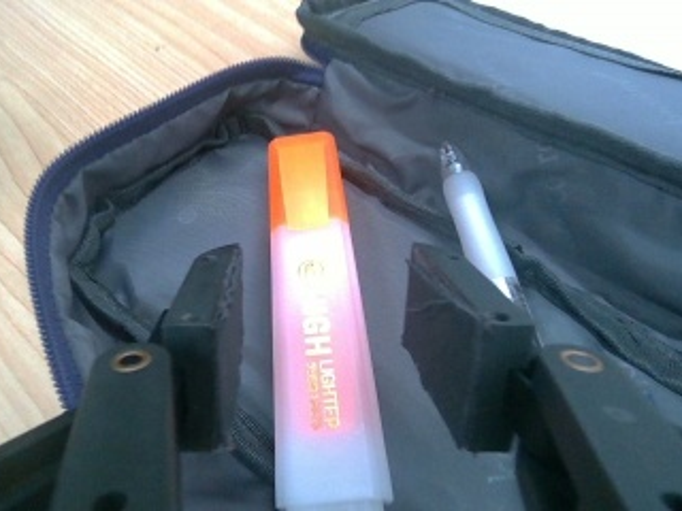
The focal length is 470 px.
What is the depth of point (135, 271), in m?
0.148
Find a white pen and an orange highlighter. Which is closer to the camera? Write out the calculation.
White pen: pixel (476, 228), depth ≈ 13.8 cm
Orange highlighter: pixel (320, 352), depth ≈ 11.5 cm
Compare the depths: 11.5 < 13.8
Closer: orange highlighter
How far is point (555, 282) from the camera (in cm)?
14.1
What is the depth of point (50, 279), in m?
0.120
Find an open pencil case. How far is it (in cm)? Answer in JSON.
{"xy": [156, 213], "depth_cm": 16.4}
